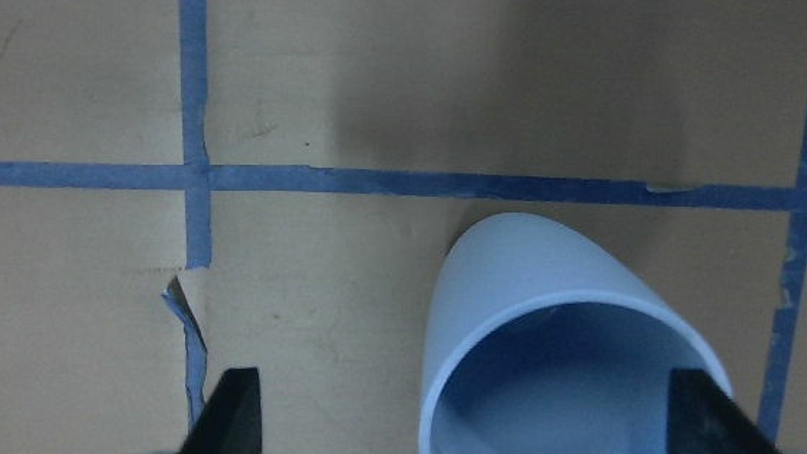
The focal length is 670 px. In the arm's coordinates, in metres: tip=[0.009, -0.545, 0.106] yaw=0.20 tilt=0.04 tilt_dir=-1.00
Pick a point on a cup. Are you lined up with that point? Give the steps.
Cup: pixel (498, 405)
Spot straight below the gripper: (457, 375)
Error right in the picture ~ 0.019 m
Error up in the picture ~ -0.047 m
Picture right, in the arm's axes = (cos(yaw), sin(yaw)) = (cos(0.20), sin(0.20)) = (0.980, 0.199)
Picture up, in the arm's axes = (-sin(yaw), cos(yaw)) = (-0.199, 0.980)
Move = error right * picture right + error up * picture up = 0.019 * (0.980, 0.199) + (-0.047) * (-0.199, 0.980) = (0.028, -0.042) m
Target = tip + move = (0.009, -0.545) + (0.028, -0.042) = (0.037, -0.587) m
Length of the move = sqrt(0.028**2 + (-0.042)**2) = 0.050 m
Lined up (within 0.02 m)? 0.050 >= 0.02, so no
